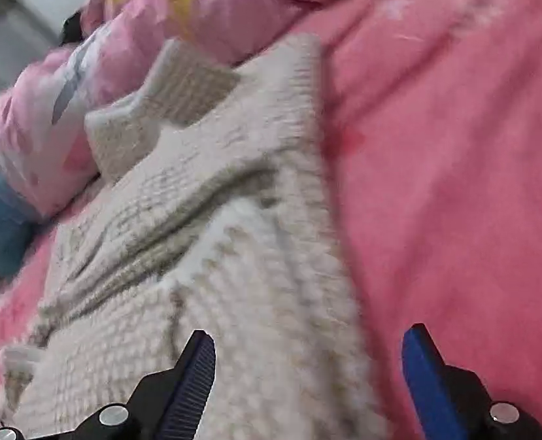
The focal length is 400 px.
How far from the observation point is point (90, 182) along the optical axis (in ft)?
2.669

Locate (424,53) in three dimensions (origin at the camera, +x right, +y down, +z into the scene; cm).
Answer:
(11.7, -13.2, 28.2)

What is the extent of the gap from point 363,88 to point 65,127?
56.2 cm

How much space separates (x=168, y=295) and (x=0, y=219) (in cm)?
83.5

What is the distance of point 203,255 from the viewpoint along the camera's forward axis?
0.271 m

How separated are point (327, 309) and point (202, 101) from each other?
13.22 inches

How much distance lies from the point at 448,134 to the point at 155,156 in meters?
0.305

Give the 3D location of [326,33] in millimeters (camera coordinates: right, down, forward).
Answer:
(60, -217, 431)

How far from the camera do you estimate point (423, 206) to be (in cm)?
19.7

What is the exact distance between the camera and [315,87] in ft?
1.026

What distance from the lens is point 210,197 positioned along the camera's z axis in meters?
0.294

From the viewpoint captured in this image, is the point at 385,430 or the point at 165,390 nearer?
the point at 165,390

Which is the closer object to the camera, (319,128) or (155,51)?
(319,128)

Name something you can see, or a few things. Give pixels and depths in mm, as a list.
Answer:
- pink blanket (539,212): 149 mm

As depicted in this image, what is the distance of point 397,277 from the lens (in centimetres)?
18.2

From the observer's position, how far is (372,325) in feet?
0.581

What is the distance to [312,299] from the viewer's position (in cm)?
19.4

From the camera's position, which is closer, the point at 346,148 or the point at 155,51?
the point at 346,148
